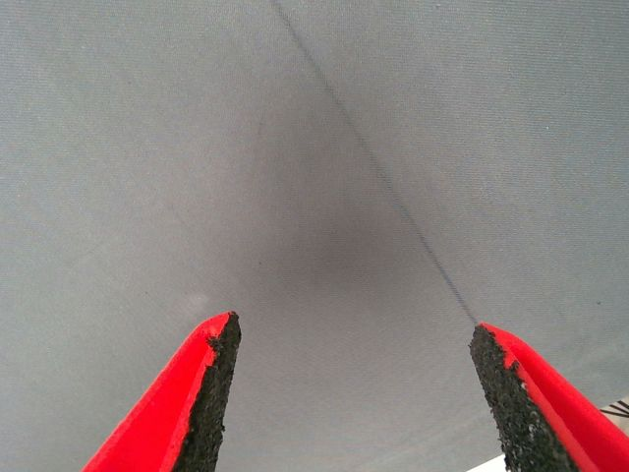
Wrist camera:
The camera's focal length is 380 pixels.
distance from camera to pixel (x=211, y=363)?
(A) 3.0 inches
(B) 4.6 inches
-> A
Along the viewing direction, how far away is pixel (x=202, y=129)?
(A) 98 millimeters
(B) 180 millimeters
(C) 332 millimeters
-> B
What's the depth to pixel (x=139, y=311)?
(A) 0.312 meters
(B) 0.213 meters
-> B
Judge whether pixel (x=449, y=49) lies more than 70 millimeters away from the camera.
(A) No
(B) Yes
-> B
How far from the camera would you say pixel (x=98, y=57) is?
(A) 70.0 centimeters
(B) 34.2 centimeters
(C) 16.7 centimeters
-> C
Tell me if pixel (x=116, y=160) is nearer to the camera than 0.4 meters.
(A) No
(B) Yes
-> B
